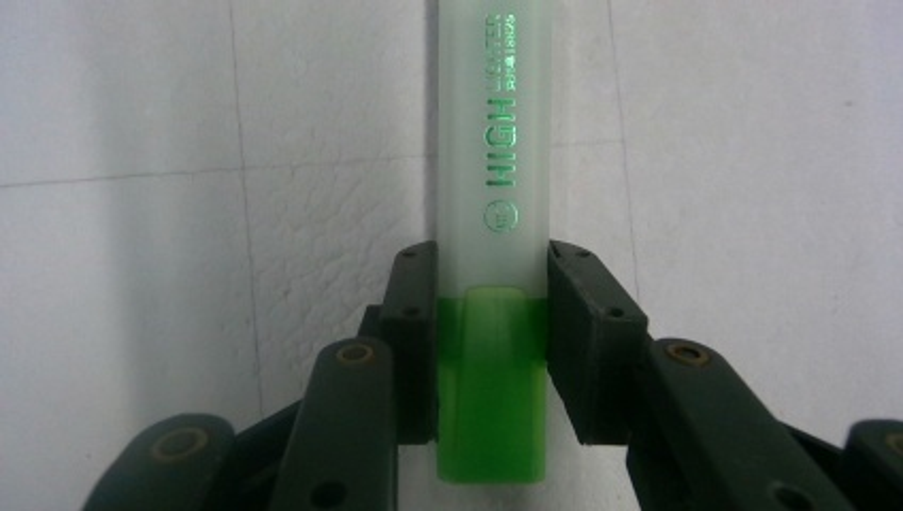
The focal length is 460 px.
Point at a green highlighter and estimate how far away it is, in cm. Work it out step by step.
Location: (493, 30)
Edge pixels: (439, 241), (546, 242)
Size in the image = sqrt((546 - 439)**2 + (242 - 241)**2) = 107 px
Real size ~ 2.0 cm
Distance = focal length * real size / size in the image = 460 * 2.0 / 107 = 8.6 cm
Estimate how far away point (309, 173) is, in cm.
11.0
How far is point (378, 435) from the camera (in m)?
0.06
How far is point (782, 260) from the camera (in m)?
0.12
